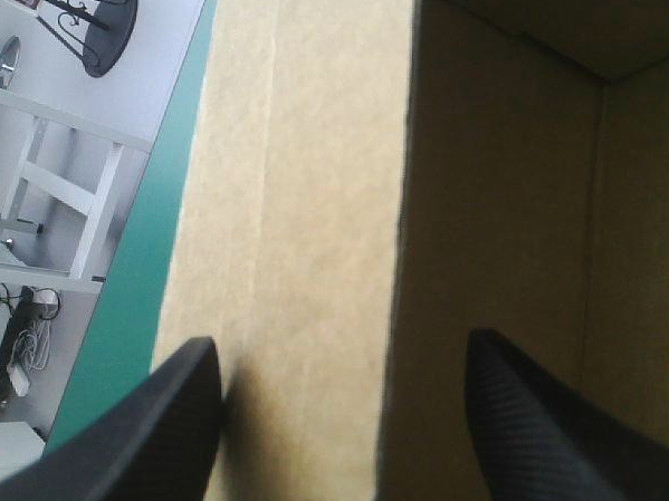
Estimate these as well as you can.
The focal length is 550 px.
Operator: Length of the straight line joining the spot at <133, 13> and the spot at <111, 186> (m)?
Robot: 0.99 metres
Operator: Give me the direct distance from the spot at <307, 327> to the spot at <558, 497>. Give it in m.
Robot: 0.05 metres
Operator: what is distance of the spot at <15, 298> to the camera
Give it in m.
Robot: 2.41 metres
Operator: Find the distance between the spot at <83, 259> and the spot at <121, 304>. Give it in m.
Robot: 1.34 metres
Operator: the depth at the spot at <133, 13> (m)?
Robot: 2.27 metres
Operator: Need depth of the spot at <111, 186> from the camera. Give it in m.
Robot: 1.69 metres
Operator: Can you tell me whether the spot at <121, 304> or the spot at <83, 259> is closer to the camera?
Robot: The spot at <121, 304>
